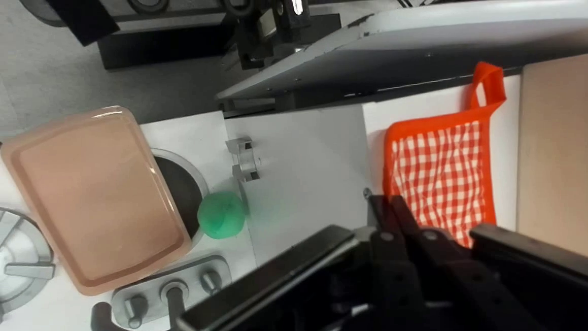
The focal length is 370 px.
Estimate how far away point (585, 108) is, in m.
0.196
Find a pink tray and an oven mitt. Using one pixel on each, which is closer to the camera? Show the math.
Pink tray: pixel (96, 198), depth ≈ 47.3 cm
Oven mitt: pixel (441, 173), depth ≈ 20.1 cm
Comparison: 20.1 < 47.3
Closer: oven mitt
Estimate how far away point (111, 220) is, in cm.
48.3
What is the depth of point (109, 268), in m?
0.490
